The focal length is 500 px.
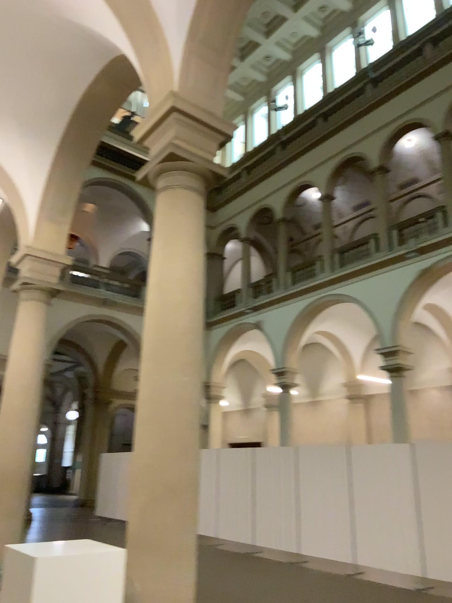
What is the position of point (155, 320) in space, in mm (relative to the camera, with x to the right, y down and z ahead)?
(-584, 167, 4121)

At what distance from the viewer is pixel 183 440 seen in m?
3.84

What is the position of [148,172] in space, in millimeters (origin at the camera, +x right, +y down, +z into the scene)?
(-733, -1191, 4703)

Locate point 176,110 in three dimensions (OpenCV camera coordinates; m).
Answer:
(-0.48, -1.79, 4.78)

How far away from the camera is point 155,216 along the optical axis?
4.48 meters

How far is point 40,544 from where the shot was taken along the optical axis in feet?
10.6

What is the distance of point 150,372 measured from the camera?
3.97 meters

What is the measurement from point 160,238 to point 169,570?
8.50 feet

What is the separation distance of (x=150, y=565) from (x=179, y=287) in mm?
2091

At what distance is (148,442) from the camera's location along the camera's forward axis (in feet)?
12.4

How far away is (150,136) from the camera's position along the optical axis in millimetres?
4852

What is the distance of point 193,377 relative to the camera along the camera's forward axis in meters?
4.08

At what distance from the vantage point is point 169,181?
455 centimetres

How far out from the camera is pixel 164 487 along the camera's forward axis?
3.70 metres
